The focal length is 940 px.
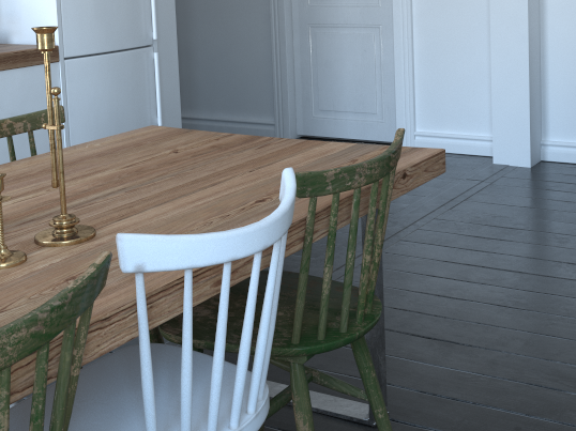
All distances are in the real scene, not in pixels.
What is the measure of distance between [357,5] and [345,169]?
4.16 m

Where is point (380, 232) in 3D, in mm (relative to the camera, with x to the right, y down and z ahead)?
(203, 37, 2092)

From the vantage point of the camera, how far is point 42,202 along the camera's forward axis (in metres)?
2.16

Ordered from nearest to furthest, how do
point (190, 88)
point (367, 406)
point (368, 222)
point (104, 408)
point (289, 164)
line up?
1. point (104, 408)
2. point (368, 222)
3. point (289, 164)
4. point (367, 406)
5. point (190, 88)

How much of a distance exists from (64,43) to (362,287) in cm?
253

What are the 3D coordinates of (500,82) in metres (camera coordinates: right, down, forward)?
(1.19, -0.73, 5.19)

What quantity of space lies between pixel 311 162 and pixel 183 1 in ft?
14.5

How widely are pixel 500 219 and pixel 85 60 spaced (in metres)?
2.01

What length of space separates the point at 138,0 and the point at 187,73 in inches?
87.5

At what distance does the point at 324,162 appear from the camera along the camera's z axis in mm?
2402

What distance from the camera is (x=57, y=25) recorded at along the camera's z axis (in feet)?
13.5

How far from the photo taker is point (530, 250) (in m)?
3.87

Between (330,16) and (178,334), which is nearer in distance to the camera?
(178,334)

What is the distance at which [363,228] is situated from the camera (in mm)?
2461

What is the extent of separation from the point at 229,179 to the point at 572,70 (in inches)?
134

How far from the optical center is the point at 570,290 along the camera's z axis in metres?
3.43

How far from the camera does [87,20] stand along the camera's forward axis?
13.8 feet

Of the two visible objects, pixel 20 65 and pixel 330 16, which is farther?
pixel 330 16

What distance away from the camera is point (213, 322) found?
85.2 inches

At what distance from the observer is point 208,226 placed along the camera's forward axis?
190cm

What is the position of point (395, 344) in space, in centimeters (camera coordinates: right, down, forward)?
(34, 40, 309)

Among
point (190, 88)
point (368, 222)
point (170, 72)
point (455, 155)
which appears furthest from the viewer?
point (190, 88)

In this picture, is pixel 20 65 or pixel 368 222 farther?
pixel 20 65
